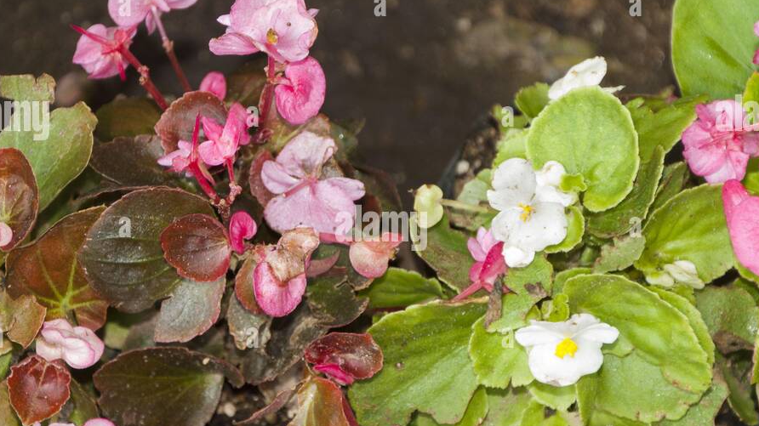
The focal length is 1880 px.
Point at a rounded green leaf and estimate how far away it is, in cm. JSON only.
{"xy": [722, 27], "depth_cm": 87.1}
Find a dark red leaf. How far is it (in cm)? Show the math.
Position in the image: (196, 247)
Edges: (170, 224), (225, 272)
Size in the image = sqrt((225 - 170)**2 + (272 - 224)**2) = 73 px
Physical size ~ 3.2 cm
Depth = focal length * physical size / size in the image = 1880 * 3.2 / 73 = 82.4 cm
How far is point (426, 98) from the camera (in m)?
1.143
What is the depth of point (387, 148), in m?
1.130
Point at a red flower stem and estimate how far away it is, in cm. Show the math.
Position in the image: (170, 52)
Edges: (152, 9), (188, 91)
Size in the image = sqrt((188 - 152)**2 + (91 - 9)**2) = 90 px
Physical size ~ 4.0 cm
Depth = focal length * physical size / size in the image = 1880 * 4.0 / 90 = 83.6 cm
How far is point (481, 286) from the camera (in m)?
0.814
